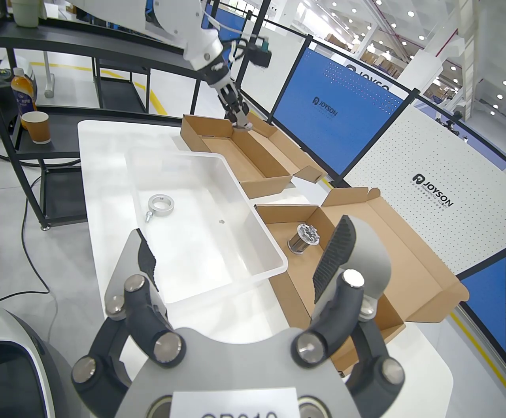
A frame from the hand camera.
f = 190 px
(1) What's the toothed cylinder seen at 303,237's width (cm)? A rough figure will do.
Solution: 5
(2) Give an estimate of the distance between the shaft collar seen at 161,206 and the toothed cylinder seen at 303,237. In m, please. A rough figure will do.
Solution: 0.30
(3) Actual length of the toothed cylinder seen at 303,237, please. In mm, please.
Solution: 74
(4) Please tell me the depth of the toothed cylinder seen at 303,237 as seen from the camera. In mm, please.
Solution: 419
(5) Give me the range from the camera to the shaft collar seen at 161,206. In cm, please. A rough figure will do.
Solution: 39
